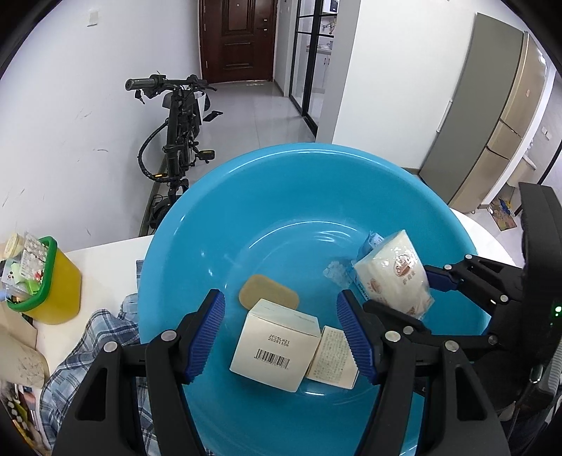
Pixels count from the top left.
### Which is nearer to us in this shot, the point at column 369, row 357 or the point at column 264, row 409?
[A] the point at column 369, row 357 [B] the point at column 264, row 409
[A] the point at column 369, row 357

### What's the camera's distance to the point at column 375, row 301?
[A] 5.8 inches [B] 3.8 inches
[A] 5.8 inches

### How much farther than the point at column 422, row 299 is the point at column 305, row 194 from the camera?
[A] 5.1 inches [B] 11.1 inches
[A] 5.1 inches

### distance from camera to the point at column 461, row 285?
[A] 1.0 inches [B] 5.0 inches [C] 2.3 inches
[B] 5.0 inches

